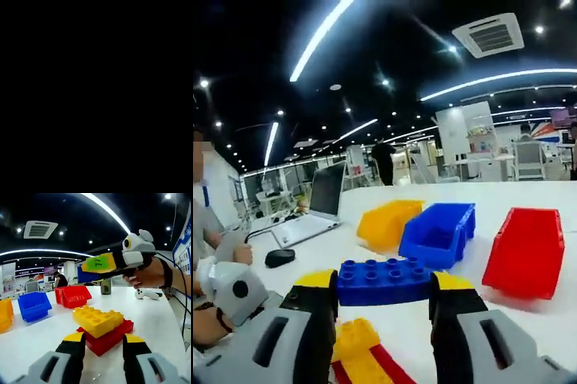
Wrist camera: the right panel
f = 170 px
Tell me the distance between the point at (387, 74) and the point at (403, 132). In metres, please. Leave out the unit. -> 2.527
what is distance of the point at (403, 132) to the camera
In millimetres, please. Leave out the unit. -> 5065
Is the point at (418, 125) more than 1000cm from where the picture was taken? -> no
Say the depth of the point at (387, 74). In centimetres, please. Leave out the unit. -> 261.7
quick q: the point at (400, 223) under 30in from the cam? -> yes
